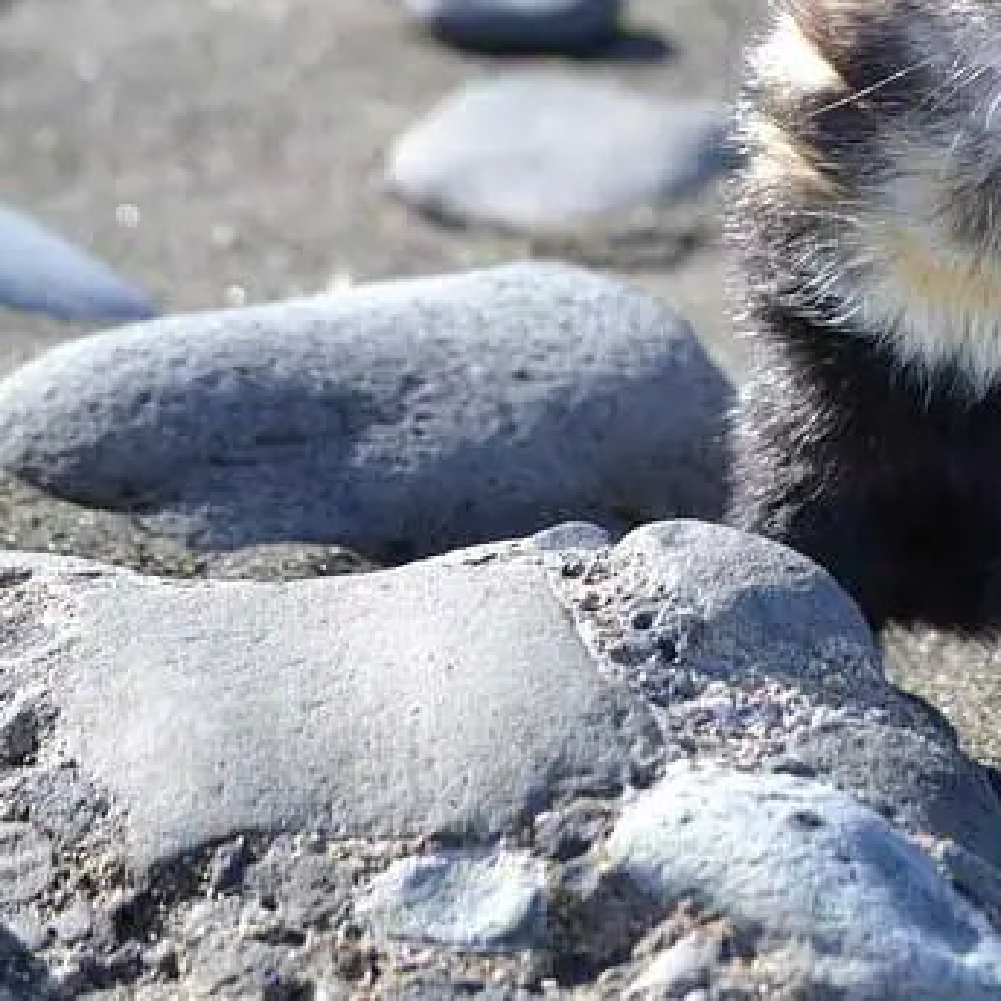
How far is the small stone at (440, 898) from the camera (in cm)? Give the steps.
Edges: (357, 901), (546, 900)
True size ≈ 25.9 cm
Size in the image = √((546 - 357)² + (901 - 900)²) = 189 px
Focal length ≈ 3490 px
Depth = focal length × true size / size in the image = 3490 × 25.9 / 189 = 478.3 cm
